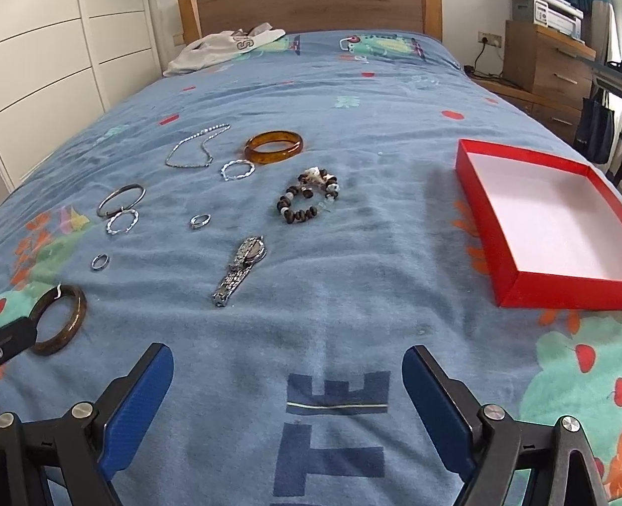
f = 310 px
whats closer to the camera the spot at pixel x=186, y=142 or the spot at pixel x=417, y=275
the spot at pixel x=417, y=275

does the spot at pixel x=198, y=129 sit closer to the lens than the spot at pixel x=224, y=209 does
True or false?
false

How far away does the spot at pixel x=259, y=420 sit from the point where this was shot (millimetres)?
~150 mm

